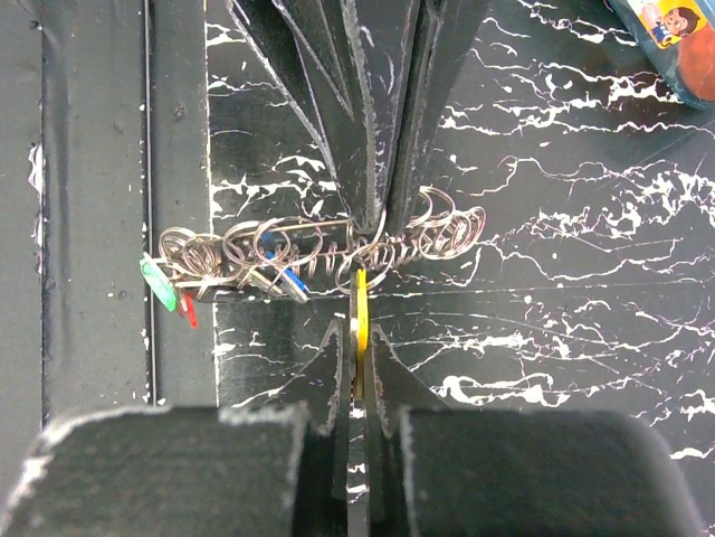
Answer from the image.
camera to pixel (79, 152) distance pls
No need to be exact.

290 millimetres

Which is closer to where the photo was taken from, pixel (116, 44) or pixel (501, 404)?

pixel (116, 44)

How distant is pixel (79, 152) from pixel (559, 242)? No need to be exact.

383 millimetres

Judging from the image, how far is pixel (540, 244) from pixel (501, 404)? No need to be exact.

142 millimetres

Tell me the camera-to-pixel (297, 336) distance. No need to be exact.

320 millimetres

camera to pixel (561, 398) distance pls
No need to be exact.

375 millimetres

